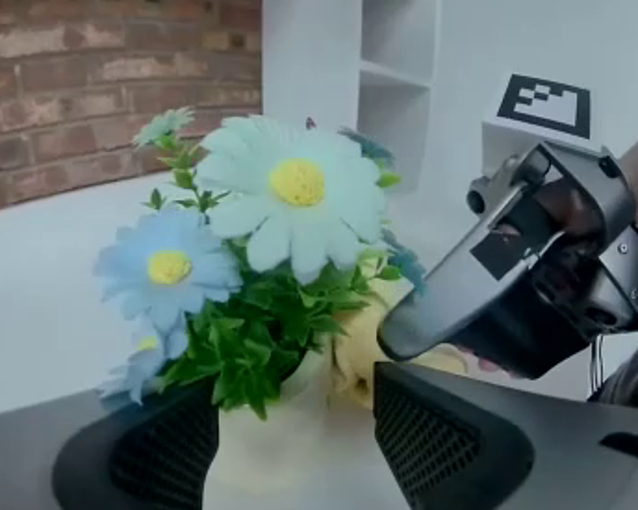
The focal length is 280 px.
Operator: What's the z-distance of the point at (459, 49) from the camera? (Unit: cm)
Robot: 46.2 centimetres.
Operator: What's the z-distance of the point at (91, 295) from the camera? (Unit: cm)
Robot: 28.3 centimetres.
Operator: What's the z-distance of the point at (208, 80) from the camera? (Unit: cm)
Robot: 47.8 centimetres.
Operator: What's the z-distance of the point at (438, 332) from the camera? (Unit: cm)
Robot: 12.8 centimetres.
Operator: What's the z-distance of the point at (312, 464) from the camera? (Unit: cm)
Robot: 15.0 centimetres.
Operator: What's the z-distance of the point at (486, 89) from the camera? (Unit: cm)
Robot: 46.5 centimetres.
